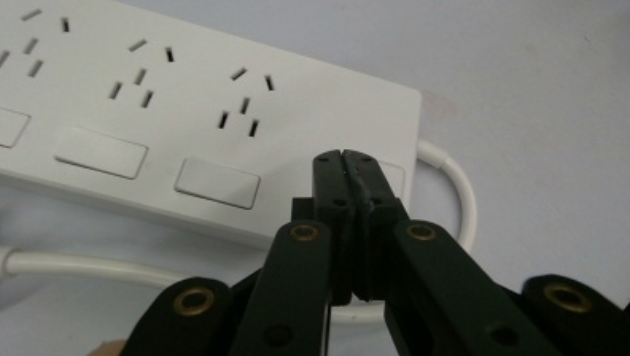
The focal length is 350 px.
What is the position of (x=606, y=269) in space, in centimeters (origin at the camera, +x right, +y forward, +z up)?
(15.3, 17.8, -4.8)

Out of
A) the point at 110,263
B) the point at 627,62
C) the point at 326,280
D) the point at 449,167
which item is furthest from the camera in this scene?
the point at 627,62

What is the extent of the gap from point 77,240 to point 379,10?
7.82 inches

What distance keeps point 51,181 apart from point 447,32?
21.8 centimetres

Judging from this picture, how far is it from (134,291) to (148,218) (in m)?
0.03

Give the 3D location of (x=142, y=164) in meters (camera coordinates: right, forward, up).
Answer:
(-0.065, 0.130, 0.005)

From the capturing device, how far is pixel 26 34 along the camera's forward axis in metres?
0.14

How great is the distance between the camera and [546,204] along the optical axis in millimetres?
184

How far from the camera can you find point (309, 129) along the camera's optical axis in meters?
0.14

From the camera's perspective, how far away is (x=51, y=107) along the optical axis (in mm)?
132

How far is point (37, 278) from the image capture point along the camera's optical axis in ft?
0.44

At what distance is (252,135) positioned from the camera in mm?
142

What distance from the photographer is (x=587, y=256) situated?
17.8 centimetres

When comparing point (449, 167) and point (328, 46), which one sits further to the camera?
point (328, 46)

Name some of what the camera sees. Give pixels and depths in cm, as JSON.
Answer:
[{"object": "power strip", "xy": [178, 105], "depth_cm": 14.0}]

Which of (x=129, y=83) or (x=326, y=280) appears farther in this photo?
(x=129, y=83)

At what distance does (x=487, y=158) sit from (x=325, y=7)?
0.13 meters

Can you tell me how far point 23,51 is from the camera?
13.7 cm
